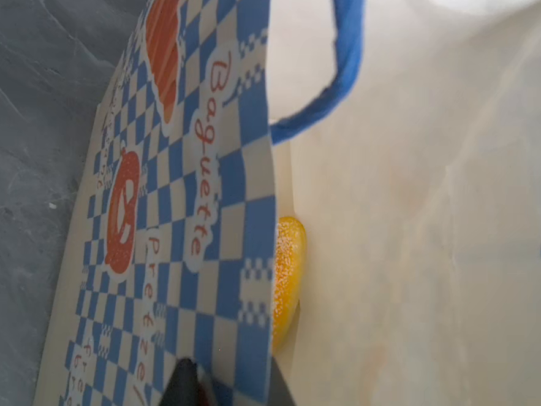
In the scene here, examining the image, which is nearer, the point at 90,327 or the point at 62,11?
the point at 90,327

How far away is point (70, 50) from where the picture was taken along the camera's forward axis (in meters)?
0.329

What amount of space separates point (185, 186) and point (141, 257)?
4.6cm

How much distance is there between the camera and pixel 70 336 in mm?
231

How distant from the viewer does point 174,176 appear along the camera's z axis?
0.120 m

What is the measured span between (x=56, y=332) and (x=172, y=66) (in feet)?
0.690

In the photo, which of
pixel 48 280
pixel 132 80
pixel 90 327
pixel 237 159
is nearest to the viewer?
pixel 237 159

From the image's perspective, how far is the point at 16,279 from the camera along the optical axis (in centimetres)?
29.1

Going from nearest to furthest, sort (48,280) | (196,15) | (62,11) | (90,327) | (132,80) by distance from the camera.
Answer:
(196,15) < (132,80) < (90,327) < (48,280) < (62,11)

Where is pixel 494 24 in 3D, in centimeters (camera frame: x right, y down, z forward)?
(11.5, -8.7, 21.4)

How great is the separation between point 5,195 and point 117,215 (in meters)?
0.171

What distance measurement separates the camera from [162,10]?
0.147m

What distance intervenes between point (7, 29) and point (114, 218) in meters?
0.232

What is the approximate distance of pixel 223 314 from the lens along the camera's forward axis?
87 mm

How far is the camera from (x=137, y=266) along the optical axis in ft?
0.481

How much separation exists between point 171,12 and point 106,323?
0.120 metres

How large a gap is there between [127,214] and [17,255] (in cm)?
18.2

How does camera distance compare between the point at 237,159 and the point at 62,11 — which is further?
the point at 62,11

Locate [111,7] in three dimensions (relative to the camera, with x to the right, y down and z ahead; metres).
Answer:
(-0.148, -0.169, 0.351)

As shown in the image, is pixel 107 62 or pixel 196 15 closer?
pixel 196 15

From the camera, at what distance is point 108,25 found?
1.144ft

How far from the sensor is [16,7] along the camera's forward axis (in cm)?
31.1

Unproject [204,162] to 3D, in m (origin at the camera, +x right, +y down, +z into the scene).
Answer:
(-0.017, -0.010, 0.101)
